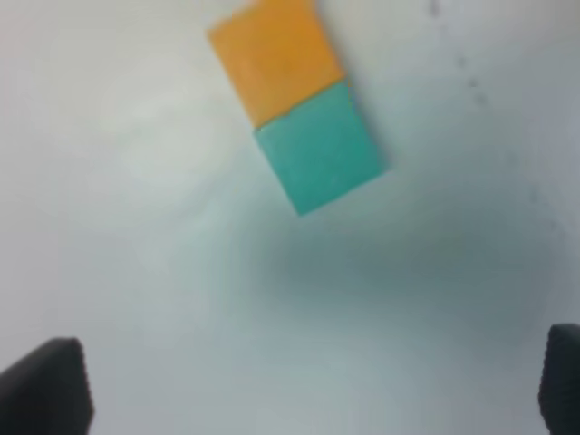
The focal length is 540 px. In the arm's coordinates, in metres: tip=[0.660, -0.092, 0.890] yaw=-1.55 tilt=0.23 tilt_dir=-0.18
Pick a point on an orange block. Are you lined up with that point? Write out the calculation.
Orange block: pixel (276, 59)
Spot straight below the gripper: (283, 235)
Gap right in the image ~ -0.003 m
Gap up in the image ~ 0.081 m
Image right, in the arm's axes = (cos(yaw), sin(yaw)) = (cos(-1.55), sin(-1.55)) = (0.021, -1.000)
Image up, in the arm's axes = (-sin(yaw), cos(yaw)) = (1.000, 0.021)
Move = gap right * image right + gap up * image up = -0.003 * (0.021, -1.000) + 0.081 * (1.000, 0.021) = (0.081, 0.005) m
New position = tip + move = (0.660, -0.092) + (0.081, 0.005) = (0.741, -0.087) m
Distance to move = sqrt(0.081**2 + 0.005**2) = 0.081 m
Lined up (within 0.02 m)? 0.081 >= 0.02, so no
